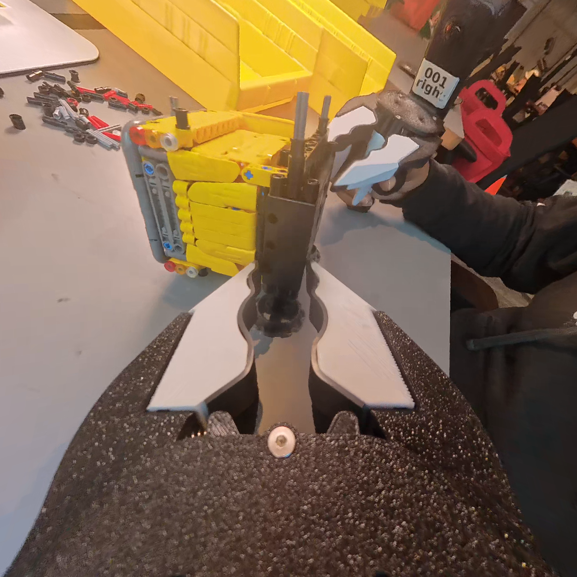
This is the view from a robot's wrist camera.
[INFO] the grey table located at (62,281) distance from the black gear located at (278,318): 5.8in
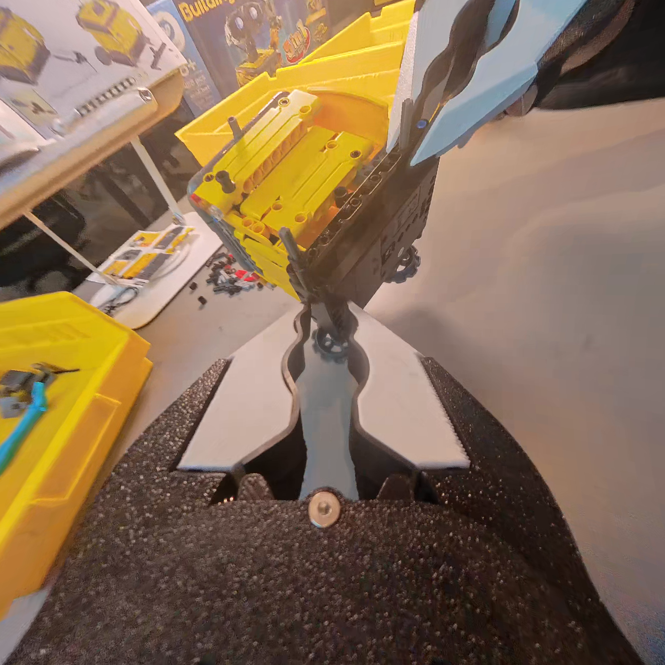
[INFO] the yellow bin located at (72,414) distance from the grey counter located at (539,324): 14.4in
